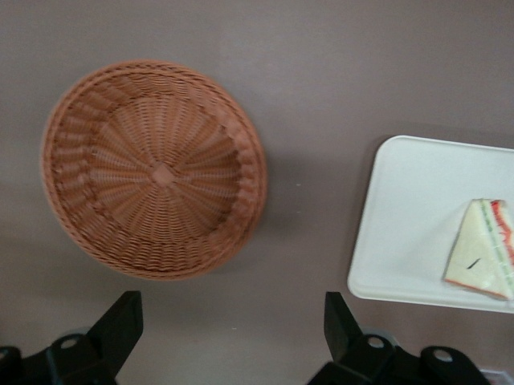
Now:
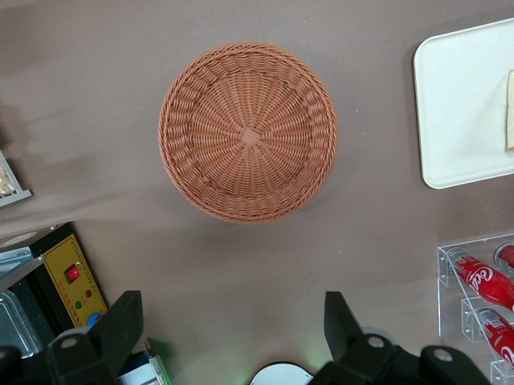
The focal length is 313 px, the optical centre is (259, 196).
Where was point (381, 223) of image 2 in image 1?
[289, 313]
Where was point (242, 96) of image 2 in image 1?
[168, 125]
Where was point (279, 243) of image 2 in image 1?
[169, 299]
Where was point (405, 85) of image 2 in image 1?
[360, 176]
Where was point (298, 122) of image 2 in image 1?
[225, 177]
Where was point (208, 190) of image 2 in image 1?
[95, 219]
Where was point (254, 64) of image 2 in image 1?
[192, 94]
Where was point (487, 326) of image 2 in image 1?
out of view
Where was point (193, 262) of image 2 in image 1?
[61, 290]
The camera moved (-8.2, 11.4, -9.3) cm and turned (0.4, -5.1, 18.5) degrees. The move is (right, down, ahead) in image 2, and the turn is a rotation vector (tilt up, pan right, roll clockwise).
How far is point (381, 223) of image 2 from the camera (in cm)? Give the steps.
In image 1: (289, 313)
Lens distortion: small
Corrected for the turn = (289, 313) rotated by (-0.4, 5.1, -18.5) degrees = (354, 297)
Shift in y = 297 - 223 = 74 px
Pixels from centre = 297 - 196 = 101 px
Depth = (focal length * move down - pixels from centre * move ahead) / shift = (313 * 11.4 - 101 * (-9.3)) / 74 = (3568.2 - (-939.3)) / 74 = 4507.5 / 74 = 60.9 cm
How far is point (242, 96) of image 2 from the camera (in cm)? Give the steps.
In image 1: (168, 125)
Lens distortion: small
Corrected for the turn = (168, 125) rotated by (-0.4, 5.1, -18.5) degrees = (180, 156)
Shift in x = 180 - 242 = -62 px
Pixels from centre = 180 - 259 = -79 px
Depth = (focal length * move right - pixels from centre * move ahead) / shift = (313 * (-8.2) - (-79) * (-9.3)) / (-62) = (-2566.6 - 734.7) / (-62) = -3301.3 / (-62) = 53.2 cm
